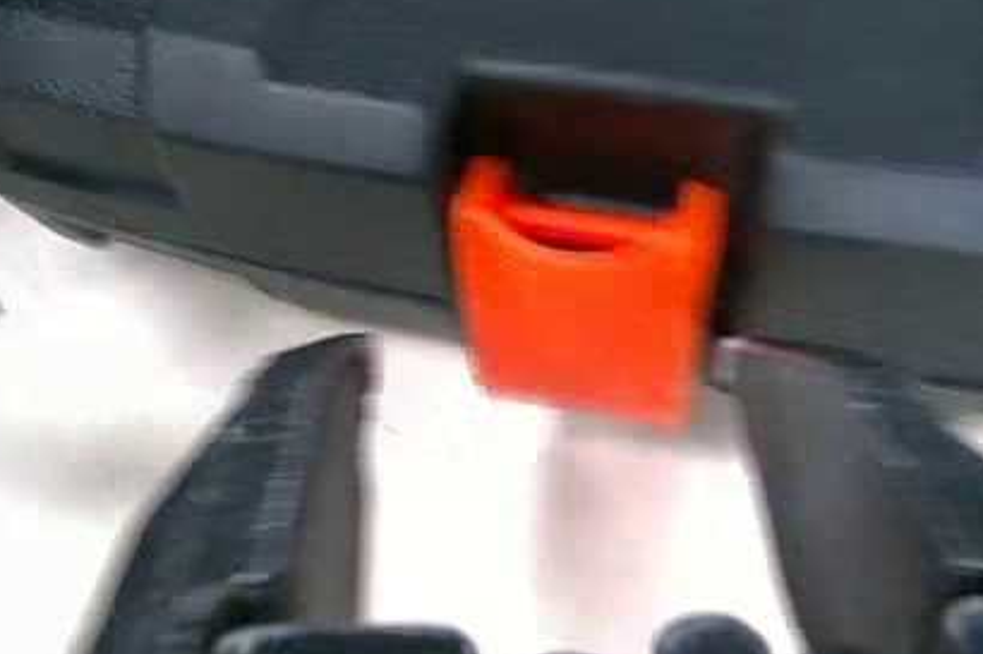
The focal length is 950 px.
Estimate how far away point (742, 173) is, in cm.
10.6
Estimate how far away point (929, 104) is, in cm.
10.0
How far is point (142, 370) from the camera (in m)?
0.165
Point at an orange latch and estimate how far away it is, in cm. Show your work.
Position in the image: (586, 305)
Opposite edges: (453, 260), (707, 309)
Span in the image = sqrt((707 - 453)**2 + (309 - 260)**2) = 259 px
Real span ~ 3.1 cm
Depth = focal length * real span / span in the image = 950 * 3.1 / 259 = 11.4 cm
